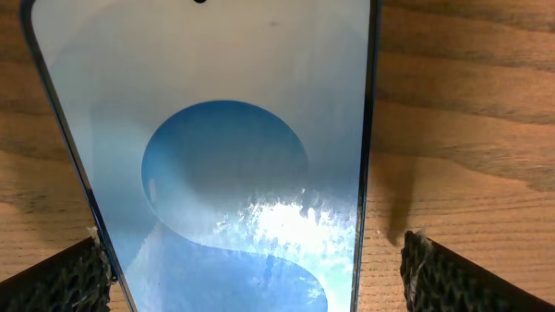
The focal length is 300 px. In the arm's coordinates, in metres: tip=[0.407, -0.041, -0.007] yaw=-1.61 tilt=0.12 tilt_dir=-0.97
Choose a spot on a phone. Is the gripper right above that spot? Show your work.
Phone: pixel (207, 73)
Where the gripper would land: (258, 250)
Offset right in the image ≈ -0.013 m
Offset up in the image ≈ 0.056 m
Image right, in the arm's axes = (cos(yaw), sin(yaw)) = (cos(-1.61), sin(-1.61)) = (-0.039, -0.999)
Image up, in the arm's axes = (-sin(yaw), cos(yaw)) = (0.999, -0.039)
Move = offset right * image right + offset up * image up = -0.013 * (-0.039, -0.999) + 0.056 * (0.999, -0.039) = (0.056, 0.011) m
Target = tip + move = (0.407, -0.041) + (0.056, 0.011) = (0.463, -0.030) m
Distance to move = sqrt(0.056^2 + 0.011^2) = 0.057 m
Lined up (within 0.02 m)? 0.057 >= 0.02, so no
